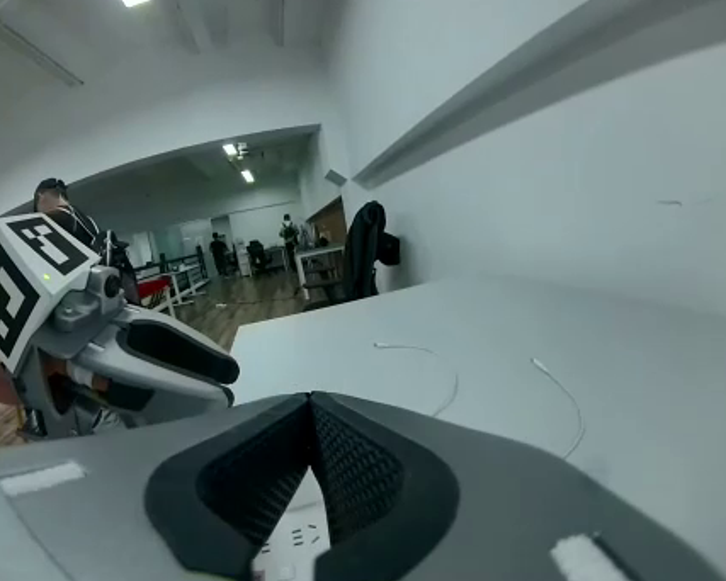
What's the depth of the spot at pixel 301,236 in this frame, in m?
about 4.464 m

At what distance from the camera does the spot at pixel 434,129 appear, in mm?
about 1282 mm

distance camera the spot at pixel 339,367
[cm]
about 51.5 cm

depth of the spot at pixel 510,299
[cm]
about 72.9 cm

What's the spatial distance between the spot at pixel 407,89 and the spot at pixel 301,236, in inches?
about 141.1 in

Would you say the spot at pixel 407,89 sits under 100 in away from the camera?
yes

